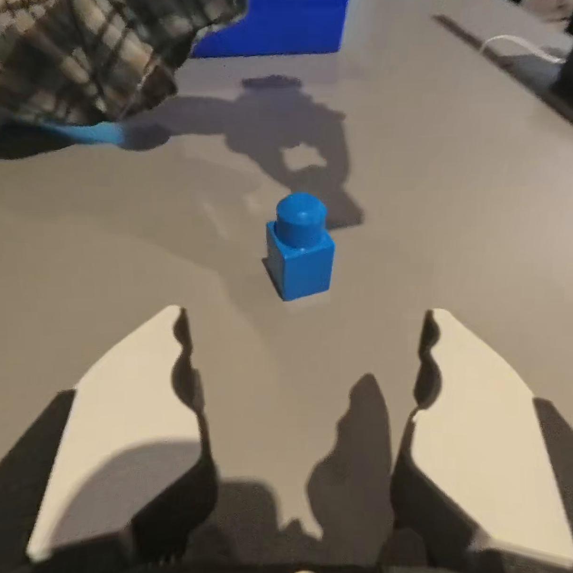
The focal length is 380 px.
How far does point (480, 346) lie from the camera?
101 mm

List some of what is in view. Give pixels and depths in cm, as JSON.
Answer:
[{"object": "small blue block", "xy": [300, 256], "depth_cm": 21.3}]

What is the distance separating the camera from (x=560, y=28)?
3161mm

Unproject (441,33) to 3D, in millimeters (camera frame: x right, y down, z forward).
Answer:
(219, -346, 572)

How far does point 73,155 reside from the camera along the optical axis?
1.127 feet

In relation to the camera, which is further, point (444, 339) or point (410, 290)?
point (410, 290)

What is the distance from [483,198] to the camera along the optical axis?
313mm

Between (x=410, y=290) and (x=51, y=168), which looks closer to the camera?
(x=410, y=290)

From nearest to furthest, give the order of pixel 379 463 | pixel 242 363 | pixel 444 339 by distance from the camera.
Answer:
pixel 444 339 → pixel 379 463 → pixel 242 363

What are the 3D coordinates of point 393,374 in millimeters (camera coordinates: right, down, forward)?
(59, 50, 202)

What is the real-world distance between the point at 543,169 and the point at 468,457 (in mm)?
364

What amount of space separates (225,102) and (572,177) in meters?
0.333

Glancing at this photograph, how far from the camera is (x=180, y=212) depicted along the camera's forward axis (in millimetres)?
295

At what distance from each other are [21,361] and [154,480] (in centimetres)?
18.4

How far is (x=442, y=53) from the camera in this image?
0.523 metres

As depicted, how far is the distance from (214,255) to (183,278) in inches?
1.08

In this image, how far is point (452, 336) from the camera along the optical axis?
0.105 m

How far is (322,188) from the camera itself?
31.9cm
